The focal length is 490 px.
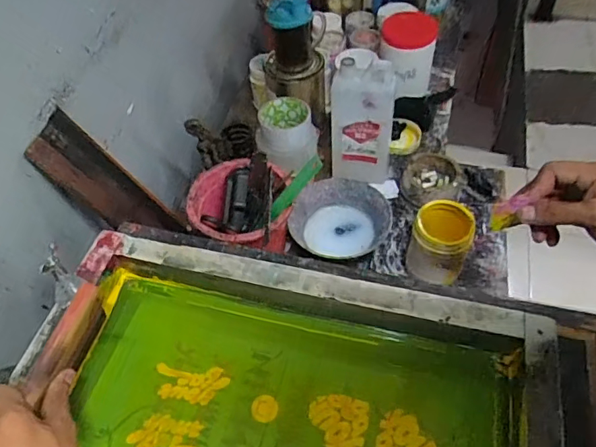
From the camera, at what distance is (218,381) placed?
50.8 cm

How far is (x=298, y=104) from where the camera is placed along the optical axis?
0.815 m

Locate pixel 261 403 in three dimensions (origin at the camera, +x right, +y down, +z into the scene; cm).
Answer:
(-3.7, 18.1, 49.0)

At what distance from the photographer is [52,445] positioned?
0.378m

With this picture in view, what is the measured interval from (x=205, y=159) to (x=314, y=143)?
0.175 metres

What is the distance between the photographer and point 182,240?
63.1 centimetres

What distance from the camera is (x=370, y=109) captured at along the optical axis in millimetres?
753

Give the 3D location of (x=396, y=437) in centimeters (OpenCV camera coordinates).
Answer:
(9.4, 20.4, 46.6)

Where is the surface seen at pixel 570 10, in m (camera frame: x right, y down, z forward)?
(1.229, -0.961, 2.283)

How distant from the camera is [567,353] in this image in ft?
1.747

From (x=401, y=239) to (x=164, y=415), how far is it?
1.486ft

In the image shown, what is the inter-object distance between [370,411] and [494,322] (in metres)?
0.153

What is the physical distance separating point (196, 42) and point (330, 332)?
35.53 inches

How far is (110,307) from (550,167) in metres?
0.485

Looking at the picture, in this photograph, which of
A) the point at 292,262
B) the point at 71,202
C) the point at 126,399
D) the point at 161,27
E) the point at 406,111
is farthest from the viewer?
the point at 161,27

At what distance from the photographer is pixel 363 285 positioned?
524mm

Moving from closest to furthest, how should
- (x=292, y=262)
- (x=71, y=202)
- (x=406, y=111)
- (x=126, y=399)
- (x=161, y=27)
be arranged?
1. (x=126, y=399)
2. (x=292, y=262)
3. (x=71, y=202)
4. (x=406, y=111)
5. (x=161, y=27)

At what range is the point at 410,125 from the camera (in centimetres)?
95.5

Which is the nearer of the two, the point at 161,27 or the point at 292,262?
the point at 292,262

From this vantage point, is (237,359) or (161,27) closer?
(237,359)

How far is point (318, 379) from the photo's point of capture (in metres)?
0.510

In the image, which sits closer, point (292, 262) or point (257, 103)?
point (292, 262)

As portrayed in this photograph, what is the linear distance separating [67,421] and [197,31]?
974 mm
